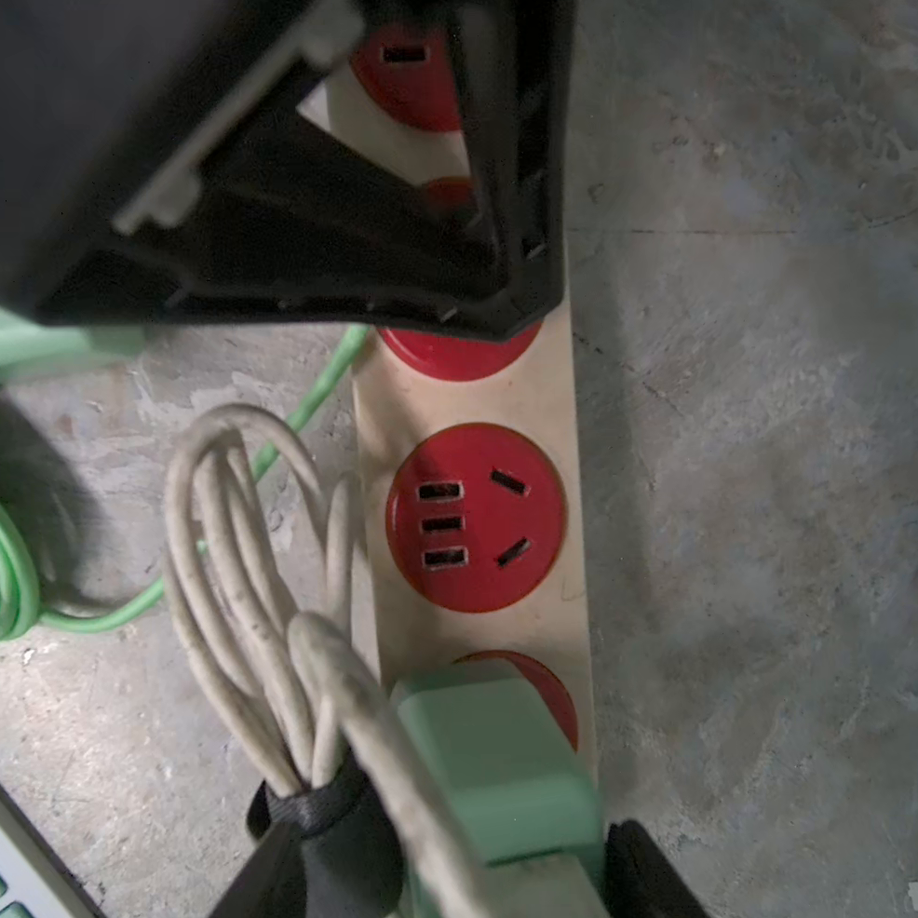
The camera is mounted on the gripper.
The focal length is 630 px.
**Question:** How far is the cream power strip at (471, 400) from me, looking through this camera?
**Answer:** approximately 5.0 inches

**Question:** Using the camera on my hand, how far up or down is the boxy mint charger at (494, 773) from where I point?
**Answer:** 0.8 inches up

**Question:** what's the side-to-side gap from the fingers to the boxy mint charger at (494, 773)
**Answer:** 0.3 inches right

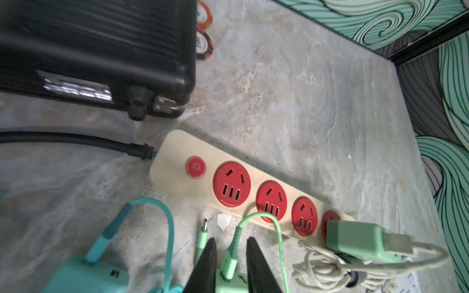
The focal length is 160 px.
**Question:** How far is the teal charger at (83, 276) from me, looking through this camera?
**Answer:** approximately 3.8 inches

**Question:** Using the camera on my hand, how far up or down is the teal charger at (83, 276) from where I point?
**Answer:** 0.7 inches down

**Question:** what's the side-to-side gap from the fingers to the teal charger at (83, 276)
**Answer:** 3.5 inches left

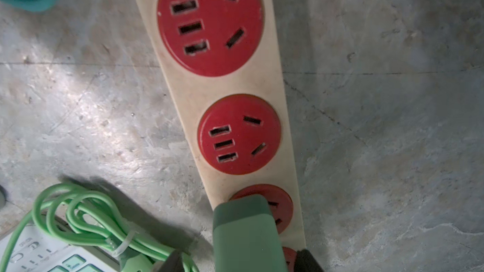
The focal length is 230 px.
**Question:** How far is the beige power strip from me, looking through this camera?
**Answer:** approximately 3.5 inches

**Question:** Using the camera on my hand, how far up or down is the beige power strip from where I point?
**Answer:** 2.5 inches up

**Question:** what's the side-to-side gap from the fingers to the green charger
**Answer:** 0.2 inches right

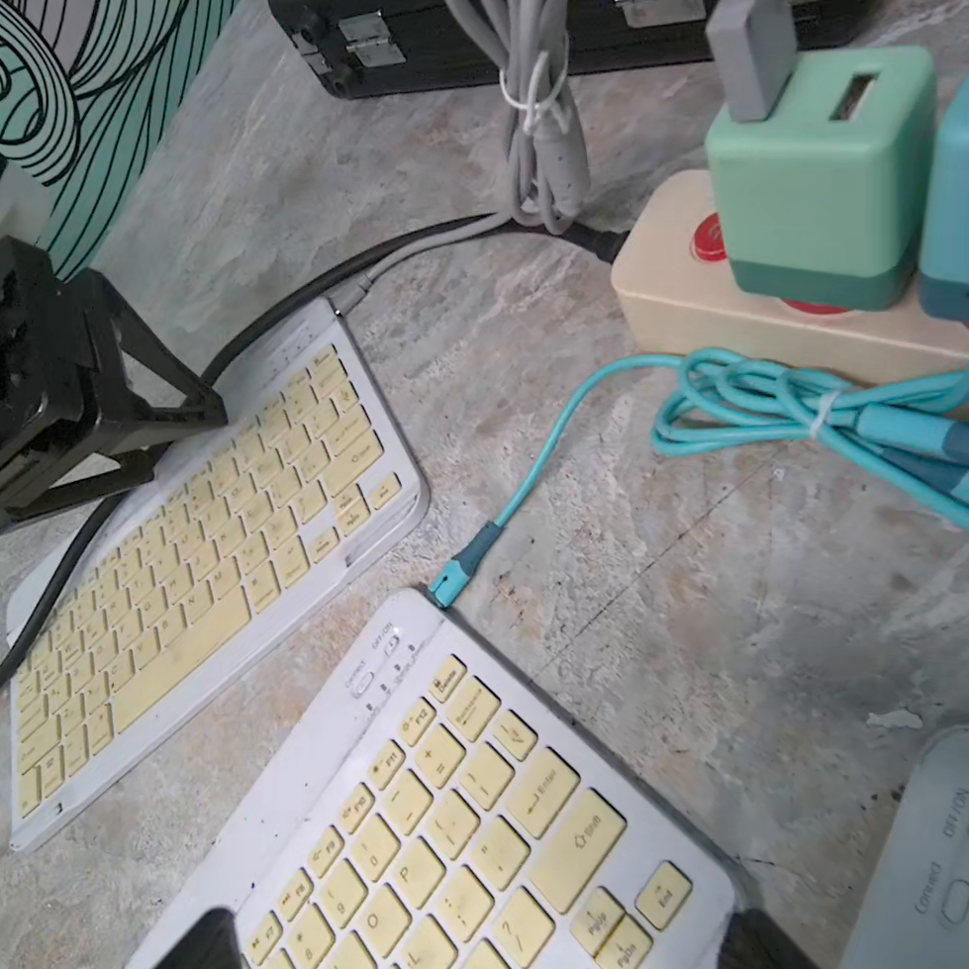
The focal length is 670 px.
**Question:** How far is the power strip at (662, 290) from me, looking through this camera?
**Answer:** approximately 8.1 inches

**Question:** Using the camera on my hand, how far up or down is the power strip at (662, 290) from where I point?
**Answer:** 2.6 inches up

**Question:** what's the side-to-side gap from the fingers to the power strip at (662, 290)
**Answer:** 2.3 inches right

